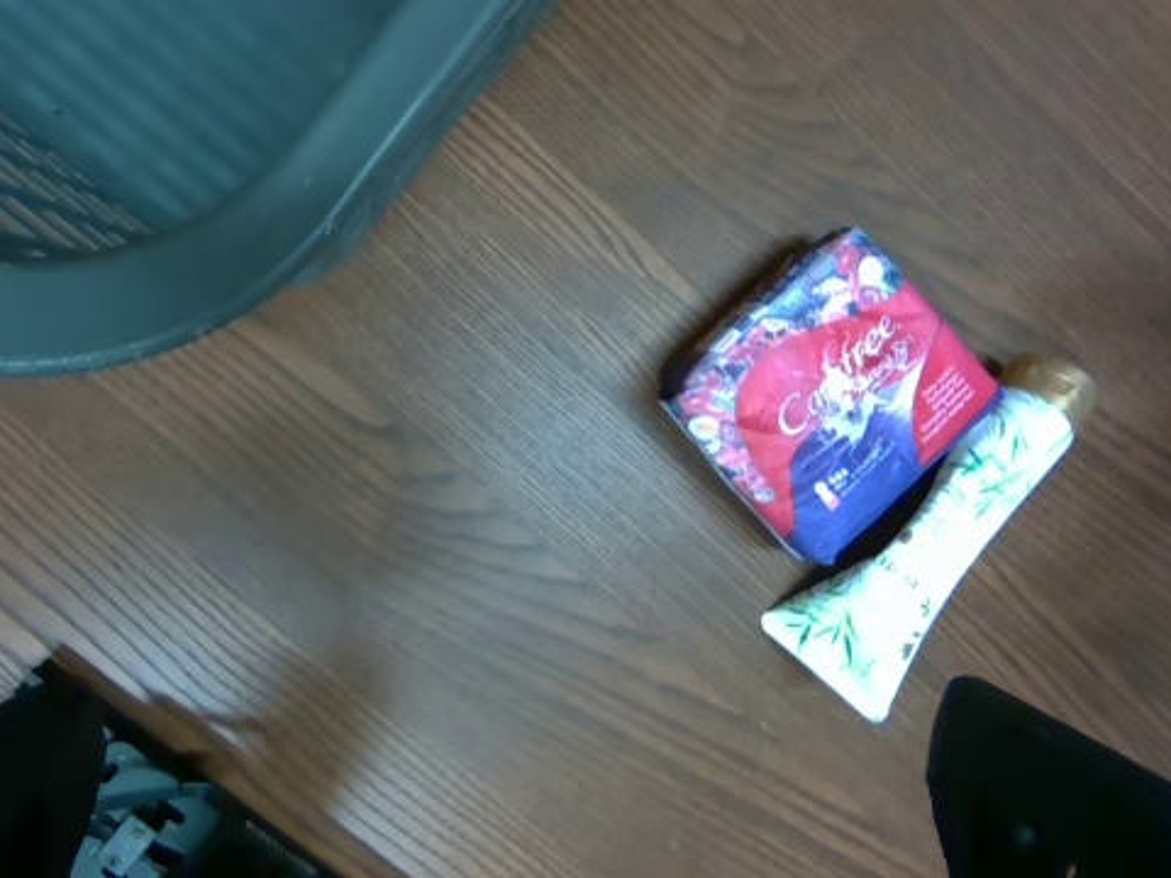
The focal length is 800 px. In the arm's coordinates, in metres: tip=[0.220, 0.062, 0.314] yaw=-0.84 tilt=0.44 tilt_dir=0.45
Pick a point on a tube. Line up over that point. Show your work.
Tube: pixel (855, 623)
Spot straight below the gripper: (420, 486)
Error right in the image ≈ 0.219 m
Error up in the image ≈ -0.066 m
Image right, in the arm's axes = (cos(yaw), sin(yaw)) = (cos(-0.84), sin(-0.84)) = (0.667, -0.745)
Image up, in the arm's axes = (-sin(yaw), cos(yaw)) = (0.745, 0.667)
Move = error right × image right + error up × image up = 0.219 × (0.667, -0.745) + (-0.066) × (0.745, 0.667) = (0.097, -0.207) m
Target = tip + move = (0.220, 0.062) + (0.097, -0.207) = (0.317, -0.145) m
Distance to move = √(0.097² + (-0.207)²) = 0.229 m
Lined up before moving (within 0.02 m)? 0.229 ≥ 0.02, so no
